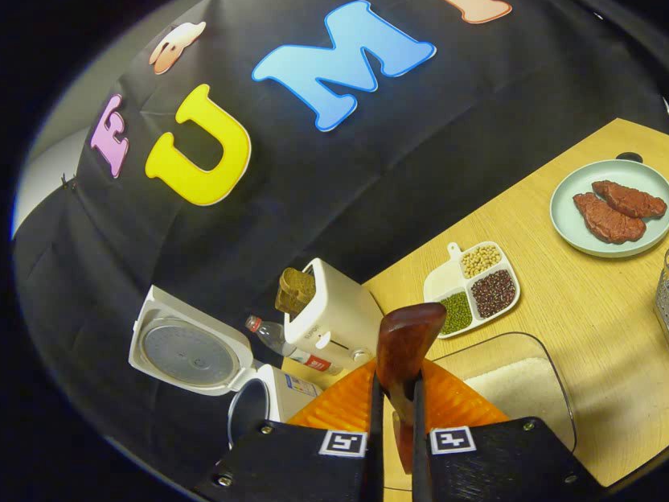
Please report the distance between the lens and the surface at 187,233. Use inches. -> 27.4 inches
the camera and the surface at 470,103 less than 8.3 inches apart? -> no
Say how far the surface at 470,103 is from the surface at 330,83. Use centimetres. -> 31.4 centimetres
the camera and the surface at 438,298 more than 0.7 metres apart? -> no
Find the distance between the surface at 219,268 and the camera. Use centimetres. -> 74.9 centimetres
